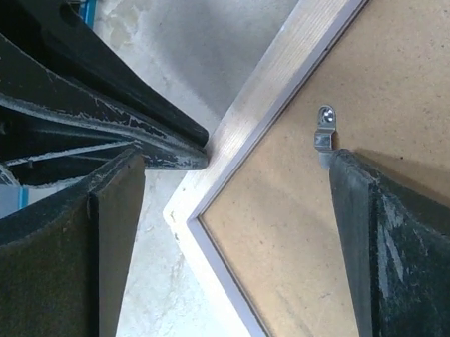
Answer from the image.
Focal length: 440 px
Side of the metal clip at (325,130) with respect to the end effector: left or right? Tell me briefly.
Right, as far as I can tell.
How far is the metal clip at (325,130) beyond where the jaws currently end, along the gripper axis in metres? Tell me briefly.
Estimated 0.01 metres.
